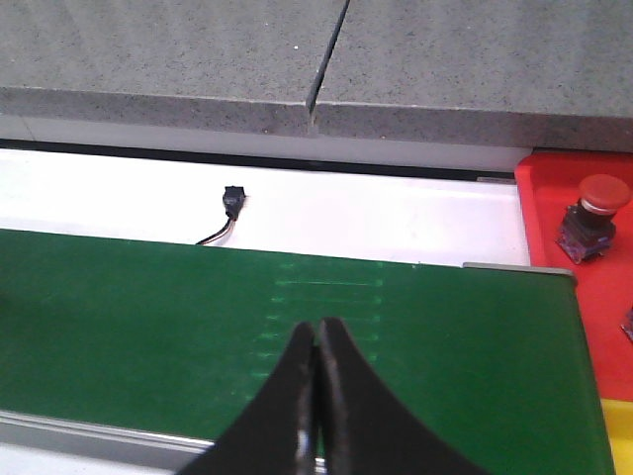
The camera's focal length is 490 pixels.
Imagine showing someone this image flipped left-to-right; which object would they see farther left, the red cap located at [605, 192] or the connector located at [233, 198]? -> The red cap.
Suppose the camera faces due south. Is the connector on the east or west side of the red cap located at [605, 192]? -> East.
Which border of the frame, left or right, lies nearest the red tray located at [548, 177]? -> Right.
